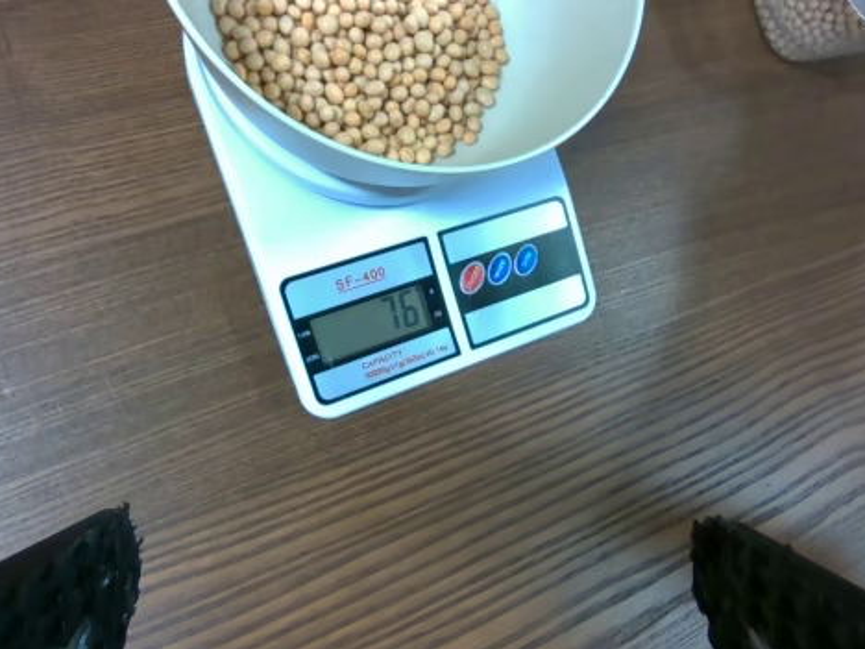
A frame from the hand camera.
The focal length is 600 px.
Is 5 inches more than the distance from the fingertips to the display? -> No
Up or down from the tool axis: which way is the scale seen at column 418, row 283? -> Down
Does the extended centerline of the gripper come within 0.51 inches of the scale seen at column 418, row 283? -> No
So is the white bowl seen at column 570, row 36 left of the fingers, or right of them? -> right
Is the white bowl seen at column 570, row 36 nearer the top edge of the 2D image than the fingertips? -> Yes
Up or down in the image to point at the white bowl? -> up
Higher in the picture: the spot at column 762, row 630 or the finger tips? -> The finger tips
